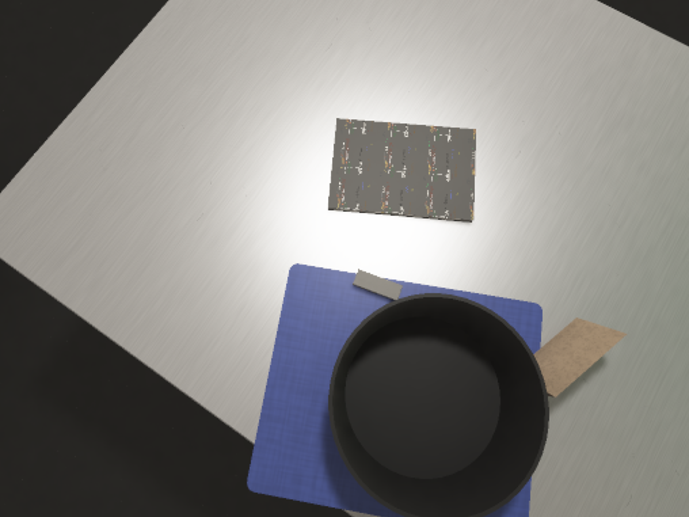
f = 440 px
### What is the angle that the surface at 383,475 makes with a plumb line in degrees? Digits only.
10

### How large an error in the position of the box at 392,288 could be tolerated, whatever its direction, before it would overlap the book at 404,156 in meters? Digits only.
0.083

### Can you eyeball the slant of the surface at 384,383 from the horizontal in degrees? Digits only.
0

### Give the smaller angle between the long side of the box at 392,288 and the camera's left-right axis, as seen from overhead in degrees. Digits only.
21

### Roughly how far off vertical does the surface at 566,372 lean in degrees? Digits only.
24

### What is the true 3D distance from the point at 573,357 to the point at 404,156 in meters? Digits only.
0.341

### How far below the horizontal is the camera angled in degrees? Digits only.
78

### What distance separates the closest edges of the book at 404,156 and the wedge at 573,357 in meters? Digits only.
0.185

